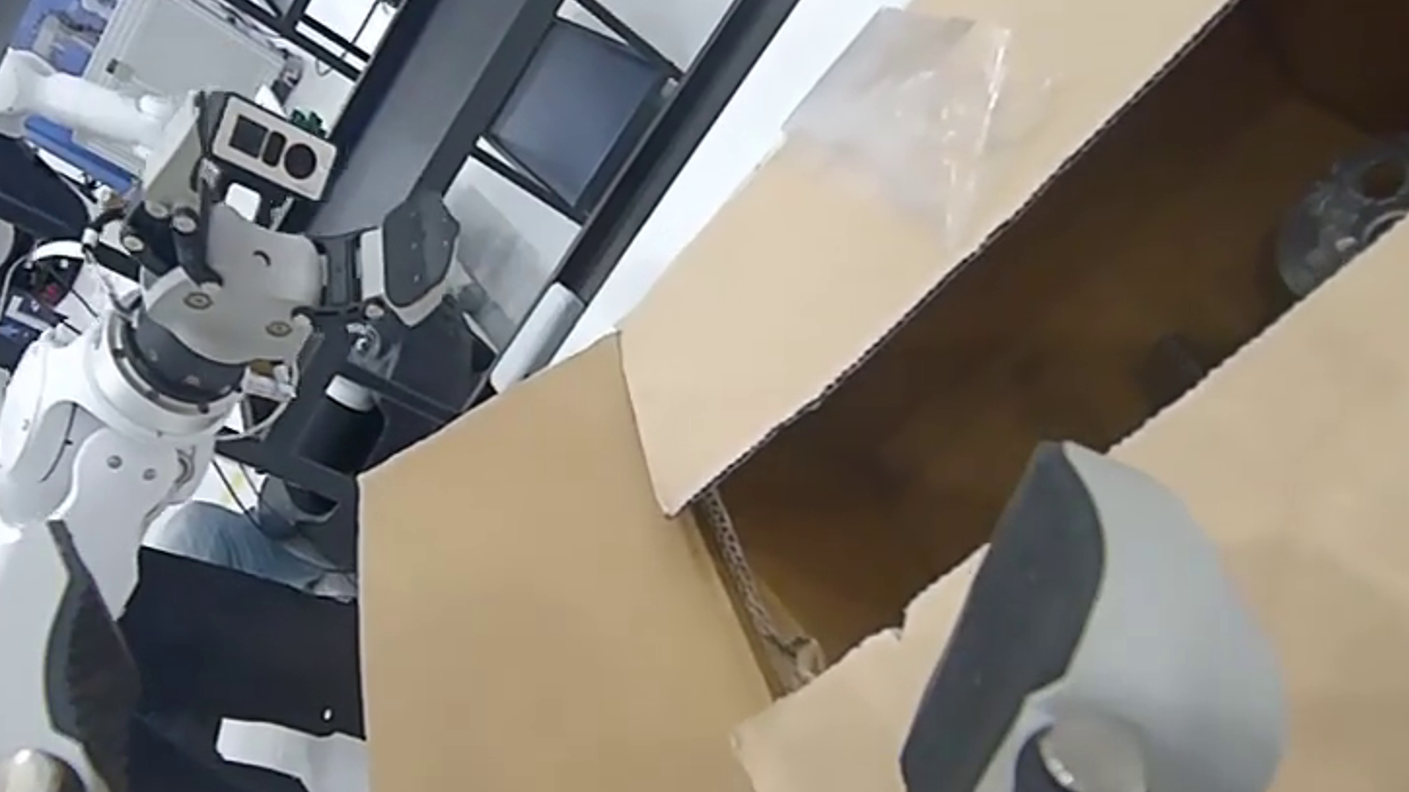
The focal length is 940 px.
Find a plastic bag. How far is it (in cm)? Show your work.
Location: (913, 108)
Endpoints: (869, 190), (972, 22)
Size in the image = sqrt((972 - 869)**2 + (190 - 22)**2) = 197 px
Actual size ~ 5.4 cm
Depth = focal length * actual size / size in the image = 940 * 5.4 / 197 = 25.8 cm
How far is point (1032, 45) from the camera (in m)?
0.23
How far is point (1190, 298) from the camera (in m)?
0.33
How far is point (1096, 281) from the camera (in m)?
0.34
